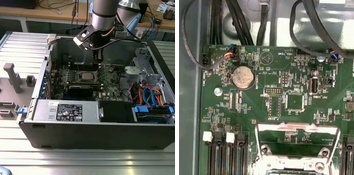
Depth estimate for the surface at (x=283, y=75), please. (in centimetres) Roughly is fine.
23 centimeters.
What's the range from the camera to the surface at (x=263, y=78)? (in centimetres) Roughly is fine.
23 centimeters.
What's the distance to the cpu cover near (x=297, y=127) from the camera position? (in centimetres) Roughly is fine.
22 centimeters.
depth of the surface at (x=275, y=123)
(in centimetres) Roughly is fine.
22 centimeters.
